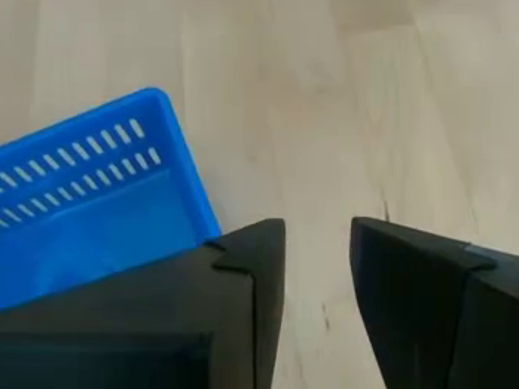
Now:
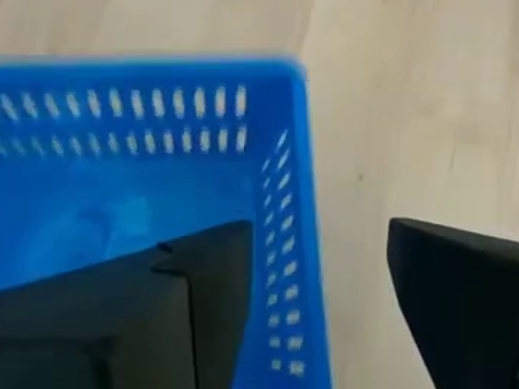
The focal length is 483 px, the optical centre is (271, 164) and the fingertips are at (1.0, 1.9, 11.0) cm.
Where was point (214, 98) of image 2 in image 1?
[117, 132]
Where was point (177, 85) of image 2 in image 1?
[87, 133]
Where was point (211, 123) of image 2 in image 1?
[126, 152]
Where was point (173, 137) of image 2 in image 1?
[104, 172]
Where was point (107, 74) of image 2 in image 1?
[35, 143]
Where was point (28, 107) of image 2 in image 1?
out of view
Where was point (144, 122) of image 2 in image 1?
[79, 168]
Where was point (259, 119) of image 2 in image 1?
[159, 138]
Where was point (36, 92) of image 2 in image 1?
out of view
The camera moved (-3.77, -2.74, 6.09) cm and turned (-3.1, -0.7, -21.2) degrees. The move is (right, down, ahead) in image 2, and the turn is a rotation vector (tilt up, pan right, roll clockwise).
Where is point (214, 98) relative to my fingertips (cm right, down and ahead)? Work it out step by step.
Match in image 1: (117, 132)
Lens distortion: small
Corrected for the turn = (117, 132) rotated by (3.1, 0.7, 21.2) degrees = (149, 54)
Disparity in x = 149 − 214 = -65 px
Pixels from centre = 149 − 271 = -122 px
Depth = (focal length × move right − pixels from centre × move ahead) ÷ disparity = (483 × (-3.77) − (-122) × 6.09) ÷ (-65) = (-1820.91 − (-742.98)) ÷ (-65) = -1077.93 ÷ (-65) = 16.6 cm
Right of the camera = (x − centre x) × depth ÷ focal length = (214 − 271) × 16.6 ÷ 483 = -2.0 cm
Down from the camera = (y − centre y) × depth ÷ focal length = (98 − 164) × 16.6 ÷ 483 = -2.3 cm
Offset = (right, down, depth) − fingertips = (-2.0, -2.3, 16.6) − (1.0, 1.9, 11.0) = (-3.0, -4.2, 5.6) cm
Between the fingers? no
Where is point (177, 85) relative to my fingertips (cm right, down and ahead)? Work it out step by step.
Match in image 1: (87, 133)
Lens distortion: small
Corrected for the turn = (87, 133) rotated by (3.1, 0.7, 21.2) degrees = (121, 44)
Disparity in x = 121 − 177 = -56 px
Pixels from centre = 121 − 271 = -150 px
Depth = (focal length × move right − pixels from centre × move ahead) ÷ disparity = (483 × (-3.77) − (-150) × 6.09) ÷ (-56) = (-1820.91 − (-913.5)) ÷ (-56) = -907.41 ÷ (-56) = 16.2 cm
Right of the camera = (x − centre x) × depth ÷ focal length = (177 − 271) × 16.2 ÷ 483 = -3.2 cm
Down from the camera = (y − centre y) × depth ÷ focal length = (85 − 164) × 16.2 ÷ 483 = -2.6 cm
Offset = (right, down, depth) − fingertips = (-3.2, -2.6, 16.2) − (1.0, 1.9, 11.0) = (-4.2, -4.5, 5.2) cm
Between the fingers? no
